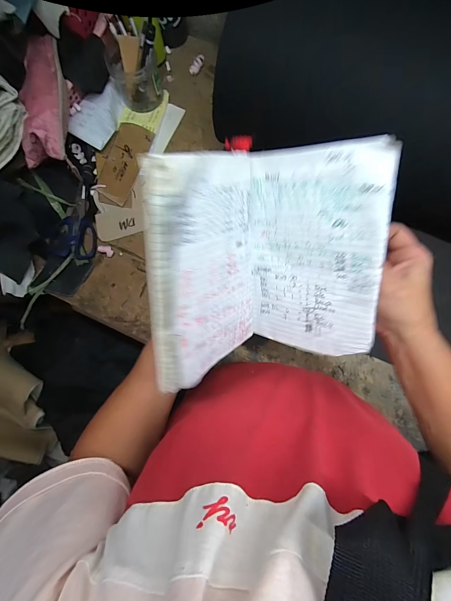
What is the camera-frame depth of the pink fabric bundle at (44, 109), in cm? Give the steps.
Edge pixels: (35, 37), (41, 163)
Real size parallel to the image plane: about 21.2 cm
Size in the image = sqrt((41 - 35)^2 + (163 - 37)^2) = 126 px
Focal length: about 290 px
Depth = focal length * real size / size in the image = 290 * 21.2 / 126 = 48.8 cm
